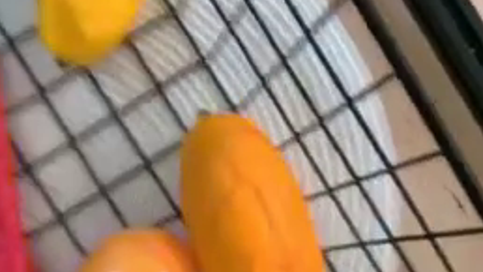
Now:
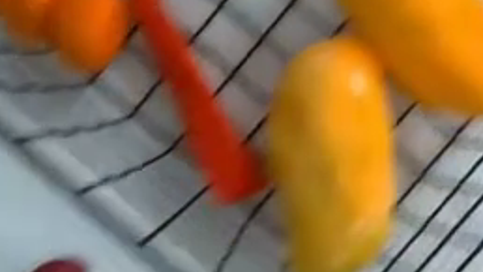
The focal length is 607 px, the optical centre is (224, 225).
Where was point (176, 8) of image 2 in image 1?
[25, 129]
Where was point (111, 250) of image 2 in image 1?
out of view
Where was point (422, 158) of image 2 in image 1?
out of view
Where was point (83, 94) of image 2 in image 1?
out of view
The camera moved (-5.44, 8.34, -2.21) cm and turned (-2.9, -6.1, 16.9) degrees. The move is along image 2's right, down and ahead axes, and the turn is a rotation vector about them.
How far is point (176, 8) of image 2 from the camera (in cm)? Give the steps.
Match in image 1: (25, 129)
Lens distortion: small
Corrected for the turn = (25, 129) rotated by (2.9, 6.1, -16.9) degrees = (69, 153)
Shift in y = 153 - 8 = 145 px
Pixels from centre = 153 - 225 = -72 px
Depth = (focal length × move down - pixels from centre × move ahead) / shift = (607 × 8.34 - (-72) × (-2.21)) / 145 = (5062.38 - 159.12) / 145 = 4903.26 / 145 = 33.8 cm
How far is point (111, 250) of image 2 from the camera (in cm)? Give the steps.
Match in image 1: out of view, so can't triangulate
Depth ≈ 34.7 cm
